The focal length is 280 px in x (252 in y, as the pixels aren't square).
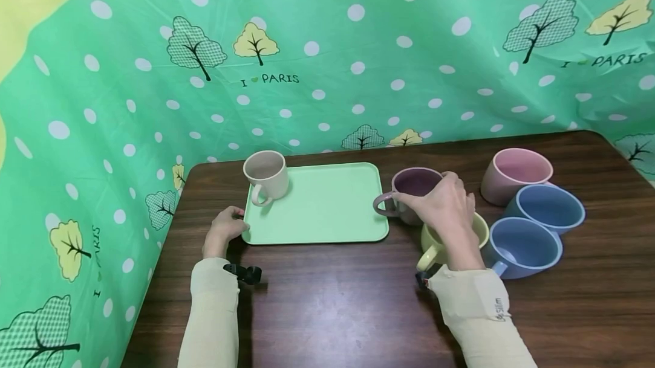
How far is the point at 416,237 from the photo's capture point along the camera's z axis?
56.5 cm

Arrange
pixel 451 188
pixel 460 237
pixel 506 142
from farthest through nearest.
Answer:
pixel 506 142, pixel 451 188, pixel 460 237

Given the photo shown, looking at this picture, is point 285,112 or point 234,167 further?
point 234,167

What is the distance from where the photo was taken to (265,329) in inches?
18.94

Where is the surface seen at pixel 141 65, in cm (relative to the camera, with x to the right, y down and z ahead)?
(-34.1, -24.0, 48.6)

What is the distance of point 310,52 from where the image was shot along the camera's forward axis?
484 millimetres

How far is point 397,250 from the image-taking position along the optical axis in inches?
21.94

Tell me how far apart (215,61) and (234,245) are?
1.321 feet

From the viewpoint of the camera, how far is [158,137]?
58.9cm

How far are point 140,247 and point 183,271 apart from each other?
3.76 inches

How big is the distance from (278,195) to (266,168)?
0.089 metres

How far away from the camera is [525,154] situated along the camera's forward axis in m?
0.537

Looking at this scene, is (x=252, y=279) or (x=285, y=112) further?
(x=285, y=112)

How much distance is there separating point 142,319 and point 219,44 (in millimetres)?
574

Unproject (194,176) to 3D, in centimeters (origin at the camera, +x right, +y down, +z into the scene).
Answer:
(-35.6, -2.4, 72.8)

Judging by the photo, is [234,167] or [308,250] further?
[234,167]

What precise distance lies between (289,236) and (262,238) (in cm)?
5.6

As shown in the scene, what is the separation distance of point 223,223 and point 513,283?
1.668 feet

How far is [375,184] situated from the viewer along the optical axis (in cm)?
64.1

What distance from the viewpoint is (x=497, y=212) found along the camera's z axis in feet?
1.965

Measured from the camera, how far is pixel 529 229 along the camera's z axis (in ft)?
1.538

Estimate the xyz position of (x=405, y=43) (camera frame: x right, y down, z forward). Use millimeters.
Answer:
(128, -257, 477)

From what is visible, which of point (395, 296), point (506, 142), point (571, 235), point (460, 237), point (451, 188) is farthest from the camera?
point (506, 142)
